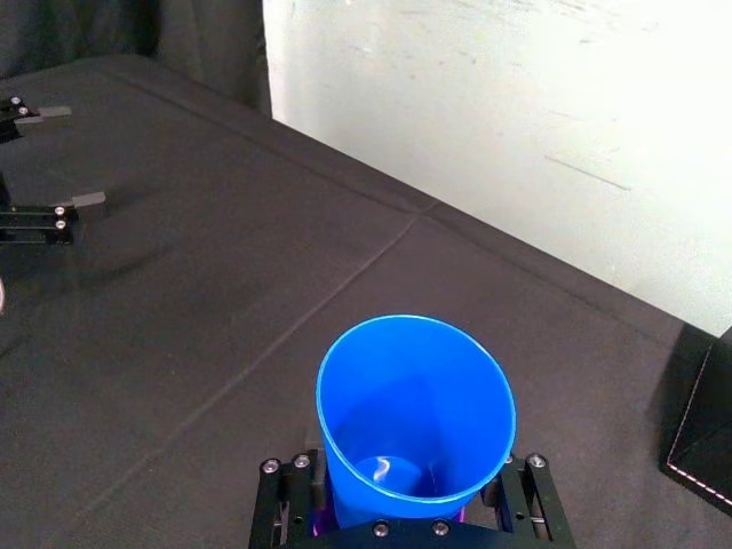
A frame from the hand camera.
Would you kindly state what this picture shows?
The picture shows a blue cup at a black robotic gripper over a surface covered with dark cloth.

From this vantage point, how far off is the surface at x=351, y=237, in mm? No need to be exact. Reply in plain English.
Depth: 432 mm.

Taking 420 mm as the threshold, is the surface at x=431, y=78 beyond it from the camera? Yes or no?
Yes

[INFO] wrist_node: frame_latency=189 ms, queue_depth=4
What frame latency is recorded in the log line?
The recorded frame latency is 189 ms.

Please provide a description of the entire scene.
A blue cup is positioned at the gripper in the foreground, above a surface covered with dark, creased cloth. Parts of another black mechanical device are visible at the left edge, and a black object with light stitching is at the right edge. A pale, scuffed wall or panel stands behind the surface, with dark fabric at the upper left.

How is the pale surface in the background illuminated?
Brightly, especially towards the upper right.

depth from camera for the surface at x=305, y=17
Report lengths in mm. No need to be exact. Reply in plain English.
I'd say 798 mm.

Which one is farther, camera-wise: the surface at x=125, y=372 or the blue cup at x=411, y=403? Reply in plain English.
That's the surface at x=125, y=372.

